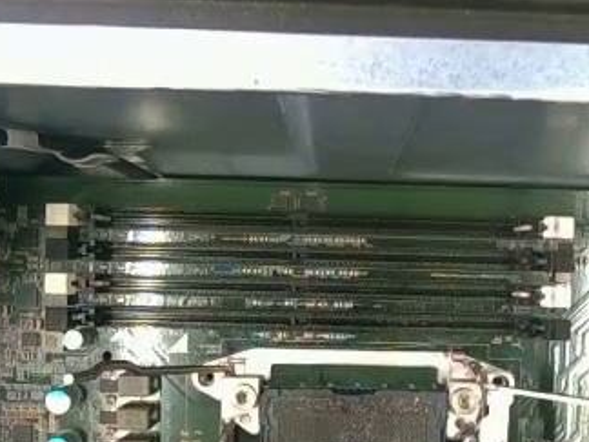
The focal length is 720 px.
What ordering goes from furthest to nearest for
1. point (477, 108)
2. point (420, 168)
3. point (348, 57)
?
point (420, 168) > point (477, 108) > point (348, 57)

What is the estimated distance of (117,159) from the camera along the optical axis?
22.4cm

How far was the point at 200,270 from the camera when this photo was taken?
0.233 metres

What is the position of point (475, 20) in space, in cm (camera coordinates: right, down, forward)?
(2.1, -2.3, 8.3)

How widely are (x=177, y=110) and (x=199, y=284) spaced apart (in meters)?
0.082

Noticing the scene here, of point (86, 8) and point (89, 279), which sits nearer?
point (86, 8)

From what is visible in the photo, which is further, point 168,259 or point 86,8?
point 168,259

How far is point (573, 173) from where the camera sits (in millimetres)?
208

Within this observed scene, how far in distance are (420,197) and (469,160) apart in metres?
0.036

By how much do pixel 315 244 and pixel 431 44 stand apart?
0.493ft

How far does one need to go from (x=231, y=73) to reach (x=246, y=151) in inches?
4.75

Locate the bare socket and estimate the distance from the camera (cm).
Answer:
(355, 437), 22.4 cm

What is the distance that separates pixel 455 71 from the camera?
0.083 m

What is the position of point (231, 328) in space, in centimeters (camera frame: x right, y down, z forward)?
(-2.0, 3.5, 23.1)

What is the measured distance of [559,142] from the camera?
0.166m

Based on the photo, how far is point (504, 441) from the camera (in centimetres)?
21.2

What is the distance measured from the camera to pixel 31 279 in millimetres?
238

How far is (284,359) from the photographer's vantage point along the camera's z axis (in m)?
0.230
